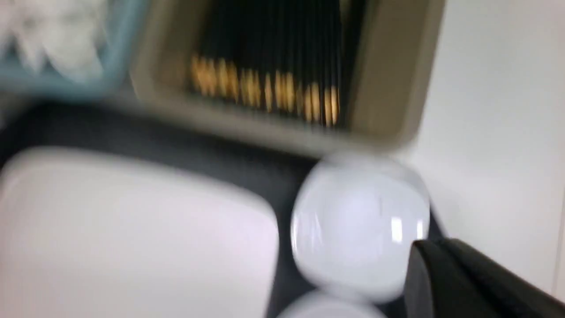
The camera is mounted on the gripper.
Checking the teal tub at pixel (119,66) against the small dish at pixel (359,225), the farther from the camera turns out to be the small dish.
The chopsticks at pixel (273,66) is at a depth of 38 cm.
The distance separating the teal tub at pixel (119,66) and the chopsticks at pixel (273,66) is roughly 14 cm.
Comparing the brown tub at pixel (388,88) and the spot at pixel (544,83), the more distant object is the spot at pixel (544,83).
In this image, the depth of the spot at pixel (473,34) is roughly 45 cm.
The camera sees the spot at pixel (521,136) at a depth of 46 cm.
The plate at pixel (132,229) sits 36 cm from the camera.
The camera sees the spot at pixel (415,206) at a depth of 41 cm.
